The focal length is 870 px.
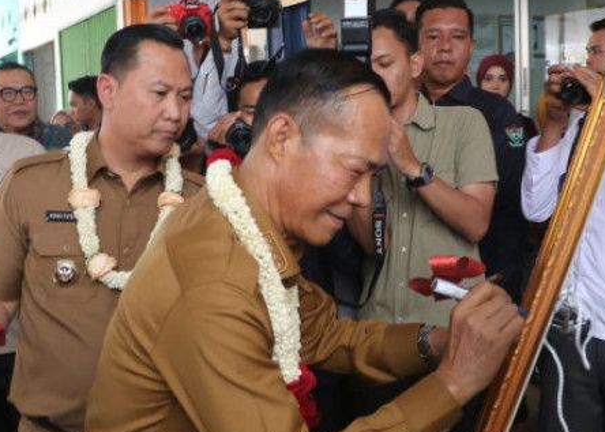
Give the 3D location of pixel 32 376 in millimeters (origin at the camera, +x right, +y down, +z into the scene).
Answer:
(-690, 410, 2213)

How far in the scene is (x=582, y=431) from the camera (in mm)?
2533

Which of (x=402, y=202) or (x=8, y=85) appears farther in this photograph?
(x=8, y=85)

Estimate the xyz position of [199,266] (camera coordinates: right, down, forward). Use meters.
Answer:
(-0.16, 0.08, 1.34)

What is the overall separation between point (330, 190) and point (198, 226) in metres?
0.23

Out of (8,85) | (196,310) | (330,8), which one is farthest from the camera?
(330,8)

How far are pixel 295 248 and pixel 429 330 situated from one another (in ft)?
1.04

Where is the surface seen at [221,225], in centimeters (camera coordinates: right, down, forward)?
(-13, 2, 143)

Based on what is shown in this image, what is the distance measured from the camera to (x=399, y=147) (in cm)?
235

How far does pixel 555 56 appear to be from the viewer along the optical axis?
467cm

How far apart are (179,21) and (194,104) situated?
45cm

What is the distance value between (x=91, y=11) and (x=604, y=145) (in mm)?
11695

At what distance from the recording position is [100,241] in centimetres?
226

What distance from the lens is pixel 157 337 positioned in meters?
1.34

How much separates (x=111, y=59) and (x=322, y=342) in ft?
3.17

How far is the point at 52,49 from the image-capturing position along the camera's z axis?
630 inches

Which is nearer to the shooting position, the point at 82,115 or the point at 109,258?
the point at 109,258

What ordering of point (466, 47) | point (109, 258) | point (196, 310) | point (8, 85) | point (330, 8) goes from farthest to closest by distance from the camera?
point (330, 8), point (8, 85), point (466, 47), point (109, 258), point (196, 310)

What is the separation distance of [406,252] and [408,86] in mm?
502

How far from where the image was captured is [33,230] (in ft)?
7.37

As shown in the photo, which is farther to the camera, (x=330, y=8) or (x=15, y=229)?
(x=330, y=8)

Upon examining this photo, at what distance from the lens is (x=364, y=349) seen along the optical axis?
1.79m

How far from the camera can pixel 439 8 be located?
3439 mm
